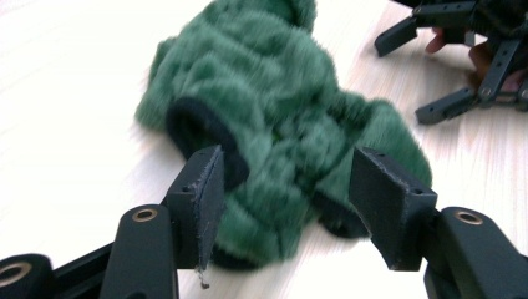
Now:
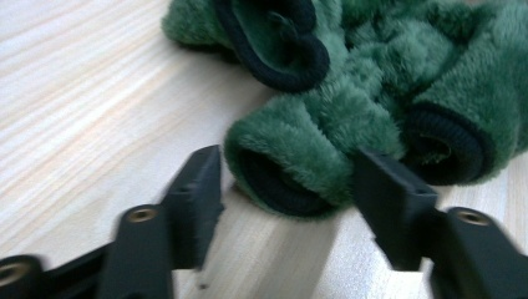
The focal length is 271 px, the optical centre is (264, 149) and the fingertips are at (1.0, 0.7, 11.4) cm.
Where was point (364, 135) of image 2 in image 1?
[280, 214]
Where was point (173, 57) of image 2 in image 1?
[146, 137]
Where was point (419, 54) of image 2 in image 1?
[317, 153]
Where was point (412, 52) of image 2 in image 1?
[313, 152]
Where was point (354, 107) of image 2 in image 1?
[270, 196]
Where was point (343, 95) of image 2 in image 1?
[261, 188]
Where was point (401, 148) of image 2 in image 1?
[316, 213]
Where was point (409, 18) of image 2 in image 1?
[316, 117]
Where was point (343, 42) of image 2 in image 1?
[268, 139]
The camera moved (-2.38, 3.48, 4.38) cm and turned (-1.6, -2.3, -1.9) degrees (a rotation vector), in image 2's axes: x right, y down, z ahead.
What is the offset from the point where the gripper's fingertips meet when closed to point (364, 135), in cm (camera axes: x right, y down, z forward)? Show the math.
In image 1: (280, 214)
Lens distortion: small
Without the rotation = (280, 214) rotated by (1.6, 2.3, 1.9) degrees = (289, 207)
Parallax in x = 289 - 364 = -75 px
Pixels from centre = 289 - 264 = 25 px
Depth = (focal length * move right - pixels from centre * move ahead) / parallax = (271 * (-2.38) - 25 * 4.38) / (-75) = (-644.98 - 109.5) / (-75) = -754.48 / (-75) = 10.1 cm
Right of the camera = (x - centre x) * depth / focal length = (364 - 264) * 10.1 / 271 = 3.7 cm
Down from the camera = (y - centre y) * depth / focal length = (135 - 149) * 10.1 / 271 = -0.5 cm
Offset = (right, down, depth) - fingertips = (3.7, -0.5, 10.1) - (1.0, 0.7, 11.4) = (2.7, -1.2, -1.3) cm
If I closed now, would that point be between the fingertips? maybe
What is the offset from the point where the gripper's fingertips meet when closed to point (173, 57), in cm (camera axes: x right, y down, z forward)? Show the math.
In image 1: (146, 137)
Lens distortion: small
Without the rotation = (146, 137) rotated by (1.6, 2.3, 1.9) degrees = (159, 126)
Parallax in y = 126 - 57 = 69 px
Pixels from centre = 126 - 149 = -23 px
Depth = (focal length * move down - pixels from centre * move ahead) / parallax = (271 * 3.48 - (-23) * 4.38) / 69 = (943.08 - (-100.74)) / 69 = 1043.82 / 69 = 15.1 cm
Right of the camera = (x - centre x) * depth / focal length = (173 - 264) * 15.1 / 271 = -5.1 cm
Down from the camera = (y - centre y) * depth / focal length = (57 - 149) * 15.1 / 271 = -5.1 cm
Offset = (right, down, depth) - fingertips = (-5.1, -5.1, 15.1) - (1.0, 0.7, 11.4) = (-6.1, -5.8, 3.7) cm
If I closed now, would that point be between the fingertips? no
